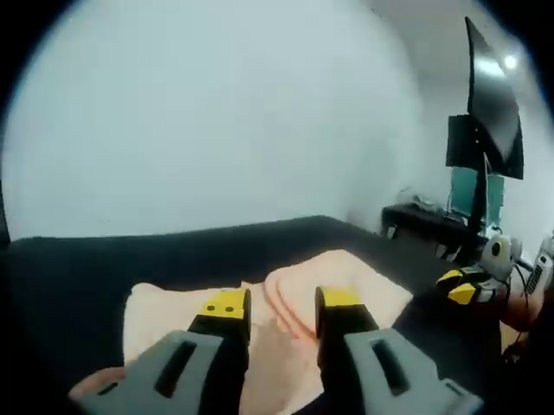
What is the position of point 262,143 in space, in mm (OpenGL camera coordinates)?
(-53, 185, -498)

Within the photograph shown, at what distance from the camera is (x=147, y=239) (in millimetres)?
335

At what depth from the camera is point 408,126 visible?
1.160 meters

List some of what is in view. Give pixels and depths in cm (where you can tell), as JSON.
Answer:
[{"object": "pink towel", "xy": [345, 281], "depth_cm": 26.4}, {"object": "black table", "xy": [104, 264]}]

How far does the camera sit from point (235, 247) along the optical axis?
1.221 feet

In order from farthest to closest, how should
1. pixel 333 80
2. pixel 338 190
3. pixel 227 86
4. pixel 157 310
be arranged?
pixel 338 190, pixel 333 80, pixel 227 86, pixel 157 310

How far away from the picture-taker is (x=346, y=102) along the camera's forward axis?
667mm

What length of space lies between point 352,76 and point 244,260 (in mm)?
886

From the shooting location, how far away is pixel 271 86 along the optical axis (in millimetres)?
453

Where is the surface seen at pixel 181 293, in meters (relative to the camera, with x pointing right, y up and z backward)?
(-0.129, -0.111, -0.193)

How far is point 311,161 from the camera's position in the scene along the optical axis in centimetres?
63.2

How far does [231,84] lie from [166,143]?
0.225 meters

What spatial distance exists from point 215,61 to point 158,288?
0.505 meters

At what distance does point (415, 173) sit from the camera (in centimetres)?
146.3

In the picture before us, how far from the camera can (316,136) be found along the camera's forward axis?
2.021 ft

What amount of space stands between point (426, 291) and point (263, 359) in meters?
0.301

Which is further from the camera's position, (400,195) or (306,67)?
(400,195)

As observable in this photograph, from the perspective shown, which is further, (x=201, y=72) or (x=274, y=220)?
(x=274, y=220)
